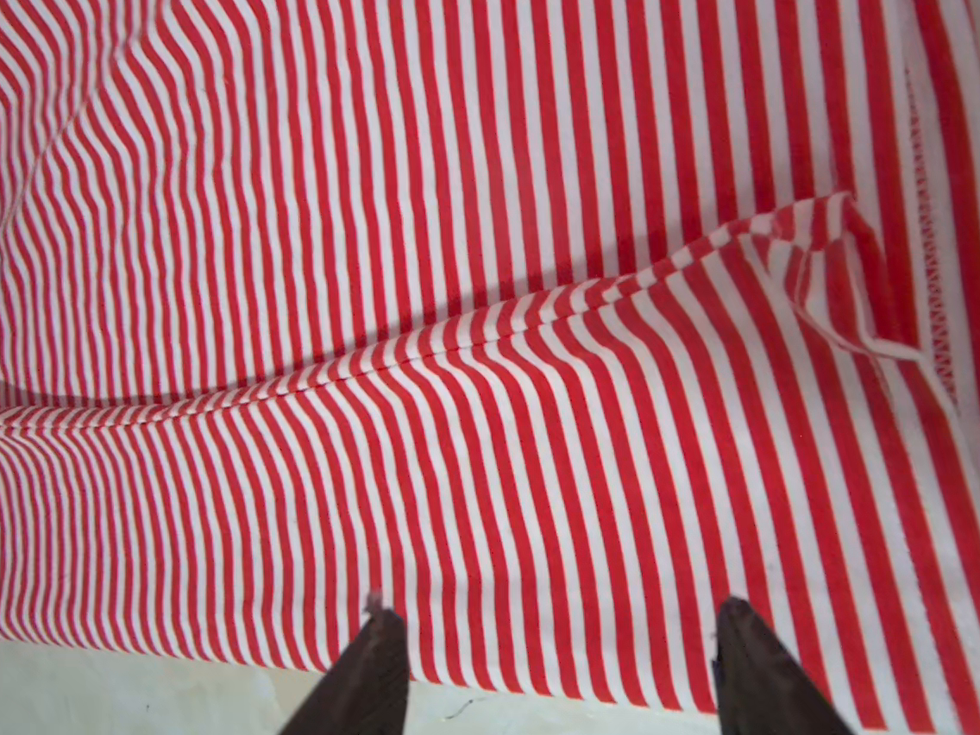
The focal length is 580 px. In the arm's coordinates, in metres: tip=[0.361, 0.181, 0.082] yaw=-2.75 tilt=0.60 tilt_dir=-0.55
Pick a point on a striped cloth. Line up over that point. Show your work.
Striped cloth: at (406, 230)
Where the gripper would land: (663, 516)
Offset right in the picture: about -0.086 m
Offset up in the picture: about 0.077 m
Picture right, in the arm's axes = (cos(yaw), sin(yaw)) = (cos(-2.75), sin(-2.75)) = (-0.924, -0.382)
Picture up, in the arm's axes = (-sin(yaw), cos(yaw)) = (0.382, -0.924)
Move = offset right * picture right + offset up * picture up = -0.086 * (-0.924, -0.382) + 0.077 * (0.382, -0.924) = (0.109, -0.038) m
Goal = tip + move = (0.361, 0.181) + (0.109, -0.038) = (0.470, 0.143) m
Distance to move = sqrt(0.109^2 + (-0.038)^2) = 0.115 m
Already lined up (within 0.02 m)? 0.115 >= 0.02, so no
